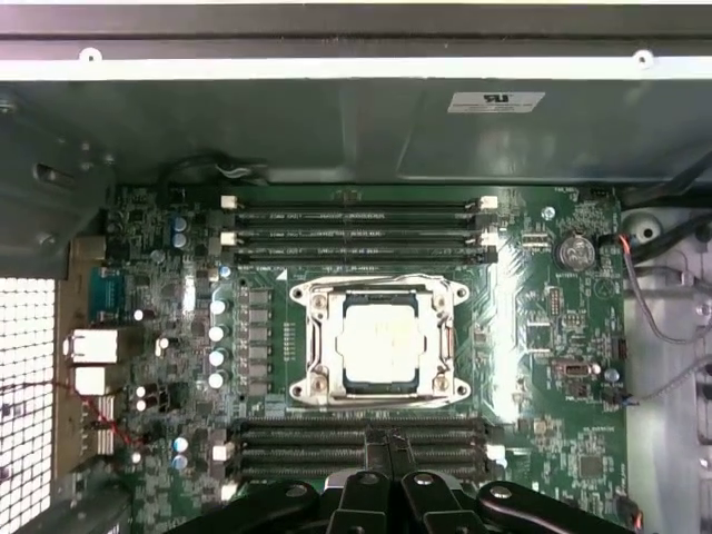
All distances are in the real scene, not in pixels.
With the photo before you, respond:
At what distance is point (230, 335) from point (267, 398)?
0.138 feet

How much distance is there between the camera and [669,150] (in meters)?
0.202

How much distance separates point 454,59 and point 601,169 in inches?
6.48

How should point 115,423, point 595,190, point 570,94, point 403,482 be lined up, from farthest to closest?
point 595,190 → point 115,423 → point 570,94 → point 403,482

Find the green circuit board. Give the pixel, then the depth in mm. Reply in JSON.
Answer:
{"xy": [557, 323], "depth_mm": 256}

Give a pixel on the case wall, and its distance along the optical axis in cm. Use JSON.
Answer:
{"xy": [357, 110], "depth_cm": 16.0}

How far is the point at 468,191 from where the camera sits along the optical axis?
25.6cm

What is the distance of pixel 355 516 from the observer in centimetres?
8.9

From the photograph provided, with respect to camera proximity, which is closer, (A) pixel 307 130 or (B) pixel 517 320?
(A) pixel 307 130

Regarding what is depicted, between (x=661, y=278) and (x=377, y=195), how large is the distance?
0.186 meters

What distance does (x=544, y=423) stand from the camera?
0.251 m

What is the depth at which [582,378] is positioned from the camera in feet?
0.832

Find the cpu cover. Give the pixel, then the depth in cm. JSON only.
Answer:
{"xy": [378, 292], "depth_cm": 25.0}

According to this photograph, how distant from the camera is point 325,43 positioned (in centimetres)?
10.8

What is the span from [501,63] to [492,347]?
17.9cm

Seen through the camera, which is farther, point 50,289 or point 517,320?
point 517,320

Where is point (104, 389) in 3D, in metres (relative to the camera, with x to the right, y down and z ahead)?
(-0.131, 0.061, 0.227)

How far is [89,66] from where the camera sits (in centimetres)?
10.8

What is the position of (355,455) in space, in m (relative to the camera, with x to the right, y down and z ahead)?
(0.000, 0.104, 0.248)

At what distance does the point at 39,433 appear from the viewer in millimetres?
207
